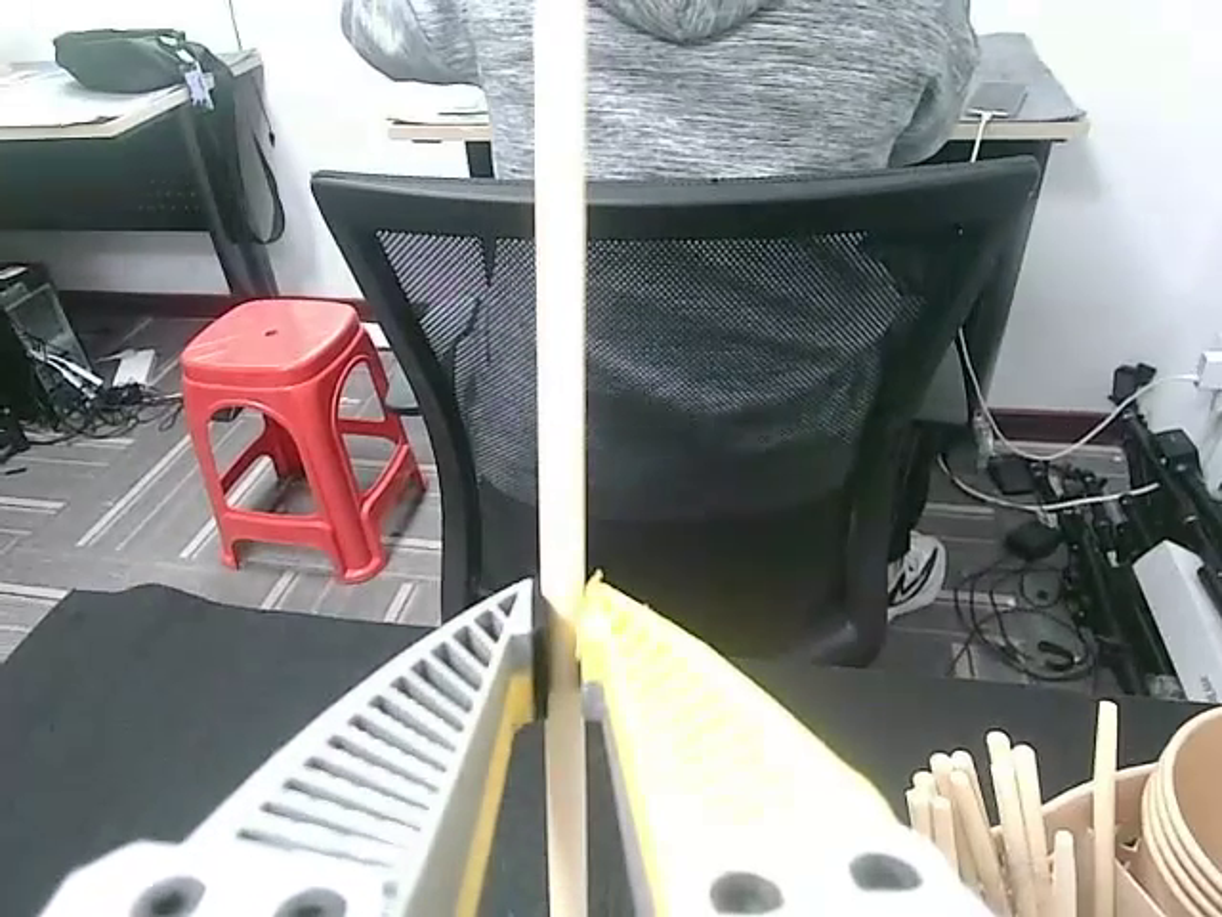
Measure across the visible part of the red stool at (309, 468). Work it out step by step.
Actual size ≈ 53.4 cm
Edge pixels: (267, 301), (334, 562)
Size in pixels = √((334 - 267)² + (562 - 301)²) = 269 px
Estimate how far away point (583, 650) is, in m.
0.13
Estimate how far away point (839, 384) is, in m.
0.69
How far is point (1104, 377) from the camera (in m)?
1.82
